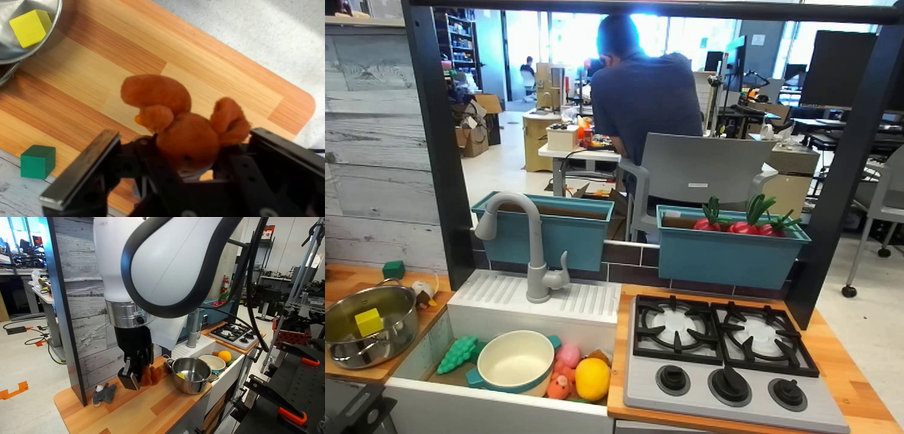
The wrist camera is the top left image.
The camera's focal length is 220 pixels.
What's the minimum gripper opening that fits around the green block located at (38, 161)?
(1) 4.2 centimetres
(2) 1.8 centimetres
(3) 2.8 centimetres
(4) 6.4 centimetres
1
Tell me the distance from the viewpoint to the green block located at (38, 161).
(1) 40.0 centimetres
(2) 26.8 centimetres
2
Give the 3D distance separating the yellow block located at (30, 29) and the brown plushy located at (188, 135).
(1) 20.2 centimetres
(2) 73.1 centimetres
(3) 31.0 centimetres
(4) 47.6 centimetres
1
